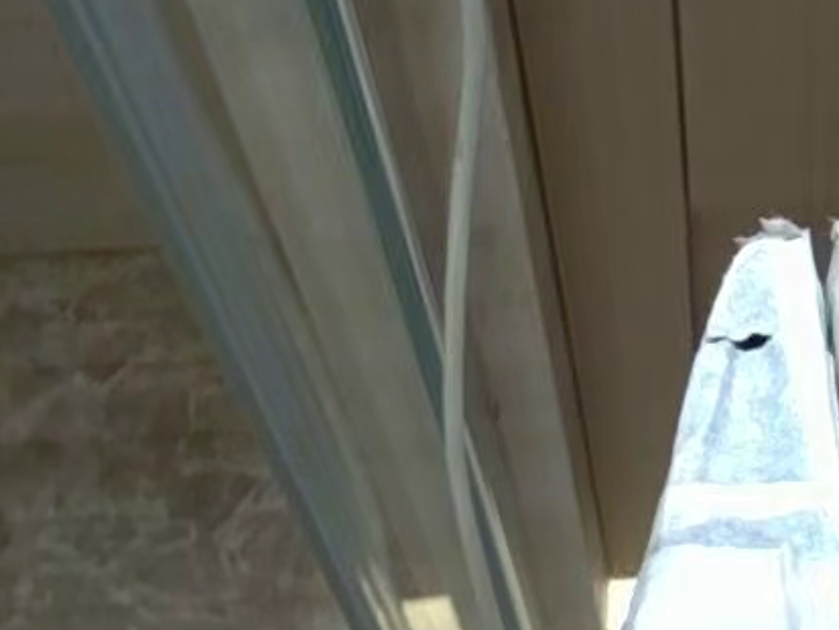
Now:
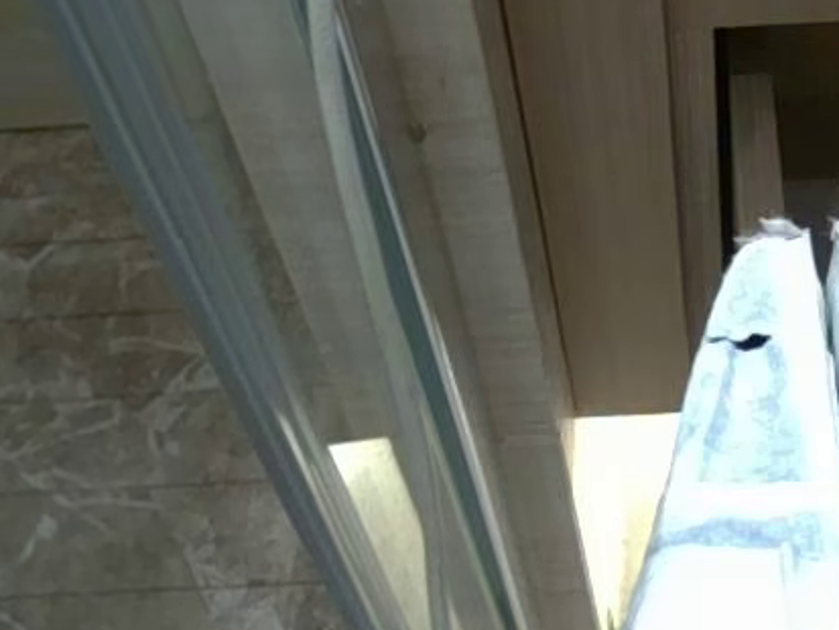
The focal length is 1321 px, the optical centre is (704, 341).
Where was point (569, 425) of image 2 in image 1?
[604, 587]
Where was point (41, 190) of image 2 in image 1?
[114, 312]
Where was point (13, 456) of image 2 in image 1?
[101, 572]
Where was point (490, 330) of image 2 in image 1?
[548, 540]
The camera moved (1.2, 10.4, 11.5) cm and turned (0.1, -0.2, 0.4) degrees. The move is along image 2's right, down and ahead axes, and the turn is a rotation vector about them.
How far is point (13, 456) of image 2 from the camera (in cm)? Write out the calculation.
In image 1: (101, 572)
Lens distortion: small
Corrected for the turn = (101, 572) rotated by (-0.1, 0.2, -0.4) degrees = (108, 578)
Parallax in y = 578 - 456 = 122 px
Pixels from centre = 578 - 341 = 237 px
Depth = (focal length * move down - pixels from centre * move ahead) / parallax = (1321 * 10.4 - 237 * 11.5) / 122 = (13738.4 - 2725.5) / 122 = 11012.9 / 122 = 90.3 cm
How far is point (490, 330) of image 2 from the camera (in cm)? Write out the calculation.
In image 1: (548, 540)
Lens distortion: small
Corrected for the turn = (548, 540) rotated by (-0.1, 0.2, -0.4) degrees = (554, 543)
Parallax in y = 543 - 330 = 213 px
Pixels from centre = 543 - 341 = 202 px
Depth = (focal length * move down - pixels from centre * move ahead) / parallax = (1321 * 10.4 - 202 * 11.5) / 213 = (13738.4 - 2323) / 213 = 11415.4 / 213 = 53.6 cm
